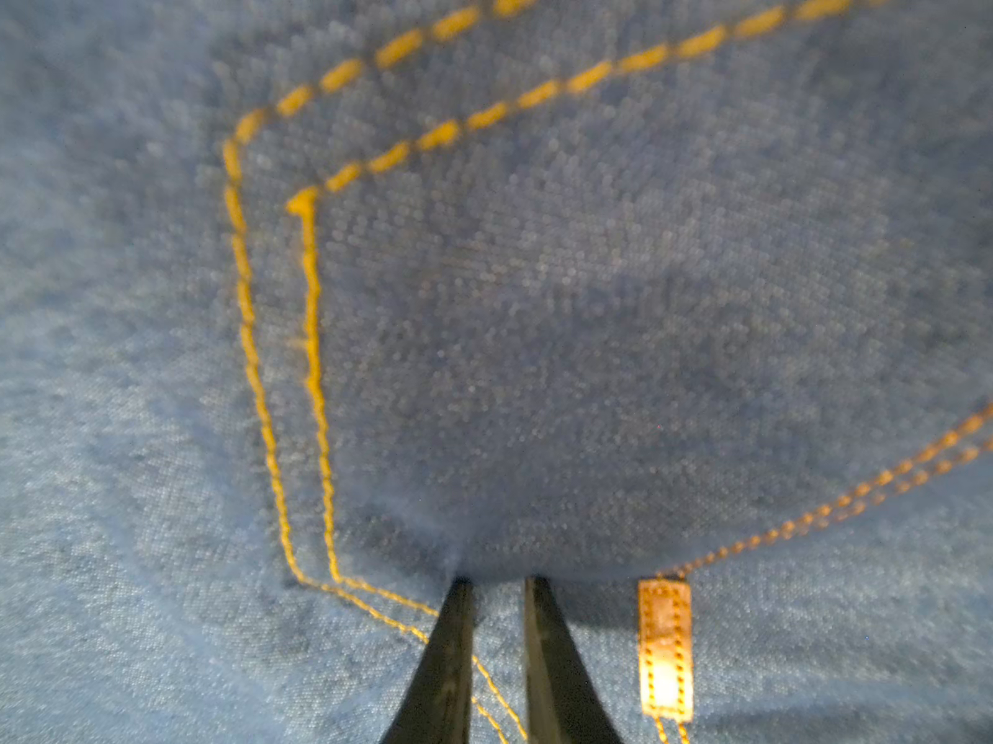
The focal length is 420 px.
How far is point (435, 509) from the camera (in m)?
0.082
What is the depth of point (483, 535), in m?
0.084
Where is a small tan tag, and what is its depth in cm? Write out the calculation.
Position in the image: (664, 597)
Edges: (638, 651), (691, 649)
Span in the image = √((691 − 638)² + (651 − 649)²) = 53 px
Real span ≈ 1.2 cm
Depth = focal length × real span / span in the image = 420 × 1.2 / 53 = 9.5 cm
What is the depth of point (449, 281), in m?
0.064
